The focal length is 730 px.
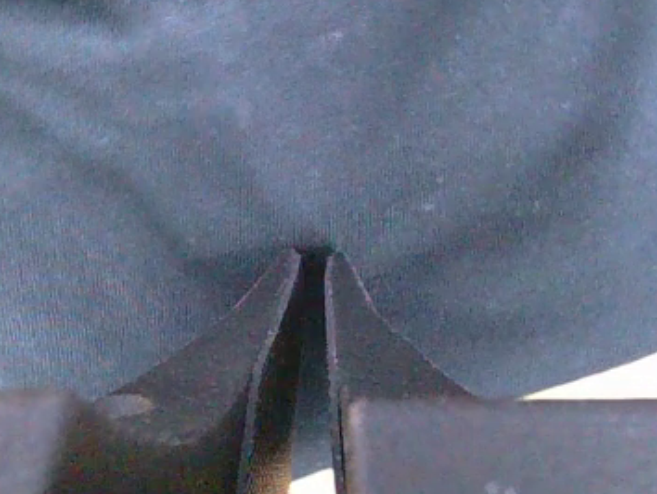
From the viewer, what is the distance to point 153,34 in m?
0.126

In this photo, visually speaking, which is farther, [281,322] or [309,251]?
[309,251]

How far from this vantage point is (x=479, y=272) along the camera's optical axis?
0.163m

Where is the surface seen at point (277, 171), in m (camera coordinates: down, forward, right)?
(-0.015, 0.143, -0.010)

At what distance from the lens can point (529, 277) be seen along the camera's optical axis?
0.165 m

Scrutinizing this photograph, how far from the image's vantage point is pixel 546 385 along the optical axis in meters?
0.184

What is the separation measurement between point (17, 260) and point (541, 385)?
0.125m

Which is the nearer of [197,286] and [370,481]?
[370,481]

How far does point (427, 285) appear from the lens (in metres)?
0.161

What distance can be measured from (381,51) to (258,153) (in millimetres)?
31

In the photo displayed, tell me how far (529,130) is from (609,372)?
0.239 feet

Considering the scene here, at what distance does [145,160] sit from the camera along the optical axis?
5.38 inches

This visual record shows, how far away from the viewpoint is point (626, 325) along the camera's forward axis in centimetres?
17.9

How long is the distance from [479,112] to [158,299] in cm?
7.6

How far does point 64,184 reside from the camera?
0.135 meters

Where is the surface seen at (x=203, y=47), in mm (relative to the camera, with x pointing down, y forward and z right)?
(-36, 130, -23)

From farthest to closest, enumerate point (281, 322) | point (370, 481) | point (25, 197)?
point (25, 197)
point (281, 322)
point (370, 481)

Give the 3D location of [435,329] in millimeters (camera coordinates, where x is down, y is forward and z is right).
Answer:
(18, 166, 24)

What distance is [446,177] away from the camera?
0.493 feet

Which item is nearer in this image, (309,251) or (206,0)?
(206,0)

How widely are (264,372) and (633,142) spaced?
10.9cm

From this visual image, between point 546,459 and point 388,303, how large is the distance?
0.128 meters

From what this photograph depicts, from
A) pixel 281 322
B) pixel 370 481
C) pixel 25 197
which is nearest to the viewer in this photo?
pixel 370 481
